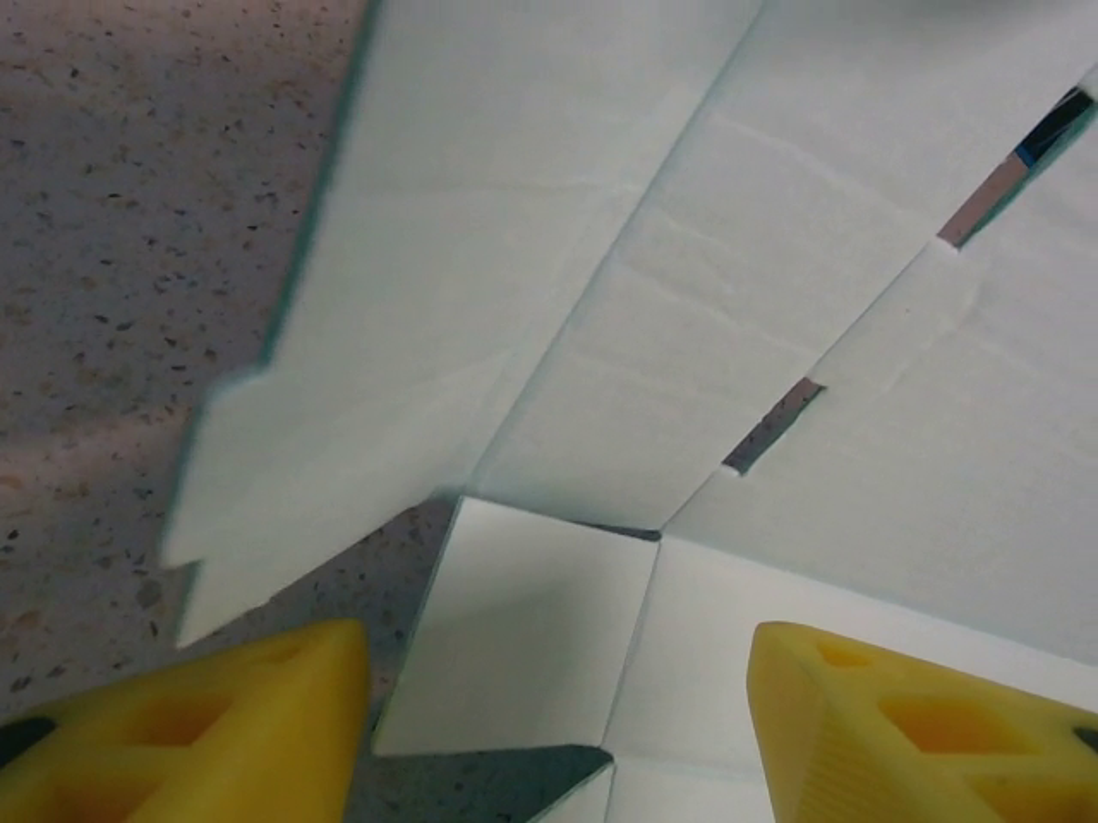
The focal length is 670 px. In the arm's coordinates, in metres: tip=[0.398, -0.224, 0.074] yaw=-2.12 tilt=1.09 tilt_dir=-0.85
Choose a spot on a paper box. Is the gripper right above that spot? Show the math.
Paper box: at (604, 222)
Spot straight below the gripper: (522, 668)
Offset right in the image ≈ -0.017 m (measured in the arm's xy plane; from this camera angle, the point appears right of the landing spot)
Offset up in the image ≈ 0.036 m
Image right, in the arm's axes = (cos(yaw), sin(yaw)) = (cos(-2.12), sin(-2.12)) = (-0.522, -0.853)
Image up, in the arm's axes = (-sin(yaw), cos(yaw)) = (0.853, -0.522)
Move = offset right × image right + offset up × image up = -0.017 × (-0.522, -0.853) + 0.036 × (0.853, -0.522) = (0.040, -0.004) m
Goal = tip + move = (0.398, -0.224) + (0.040, -0.004) = (0.438, -0.228) m
Length of the move = √(0.040² + (-0.004)²) = 0.040 m
Lined up (within 0.02 m)? 0.040 ≥ 0.02, so no
